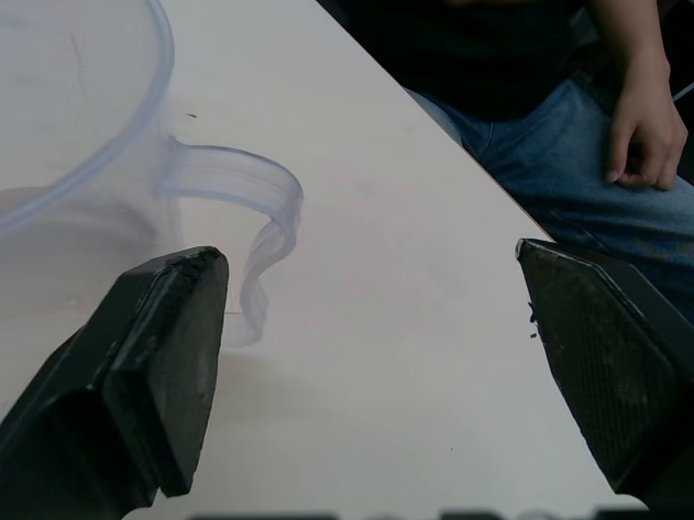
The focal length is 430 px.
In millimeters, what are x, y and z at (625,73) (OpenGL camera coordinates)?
(372, 250, -569)

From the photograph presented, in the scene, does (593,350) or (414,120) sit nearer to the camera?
(593,350)

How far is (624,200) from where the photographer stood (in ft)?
1.954

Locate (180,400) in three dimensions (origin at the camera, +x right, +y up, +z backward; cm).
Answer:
(-2.6, -2.2, -6.7)

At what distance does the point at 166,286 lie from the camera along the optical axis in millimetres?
70

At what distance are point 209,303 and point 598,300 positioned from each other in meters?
0.069

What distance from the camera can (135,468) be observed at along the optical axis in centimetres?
6.2

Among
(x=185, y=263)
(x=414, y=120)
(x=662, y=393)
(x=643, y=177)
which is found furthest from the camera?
(x=643, y=177)

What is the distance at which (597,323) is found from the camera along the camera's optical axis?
7.0 cm

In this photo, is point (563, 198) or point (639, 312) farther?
point (563, 198)

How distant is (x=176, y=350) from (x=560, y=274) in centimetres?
7.0

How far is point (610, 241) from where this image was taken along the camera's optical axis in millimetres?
617

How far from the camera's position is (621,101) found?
0.568 m

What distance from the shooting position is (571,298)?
78 mm

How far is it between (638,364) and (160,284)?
7.3 cm

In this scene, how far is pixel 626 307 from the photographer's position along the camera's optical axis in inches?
2.52

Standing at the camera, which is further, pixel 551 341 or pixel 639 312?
pixel 551 341

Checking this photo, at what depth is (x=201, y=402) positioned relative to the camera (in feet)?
0.252

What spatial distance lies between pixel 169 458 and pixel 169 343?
0.70 inches

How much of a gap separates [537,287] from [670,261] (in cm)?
63.3

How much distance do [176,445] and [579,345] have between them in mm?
69

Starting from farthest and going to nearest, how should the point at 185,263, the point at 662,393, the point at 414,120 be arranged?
the point at 414,120, the point at 185,263, the point at 662,393

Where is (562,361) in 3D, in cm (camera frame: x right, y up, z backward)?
(4.1, -1.9, -8.2)
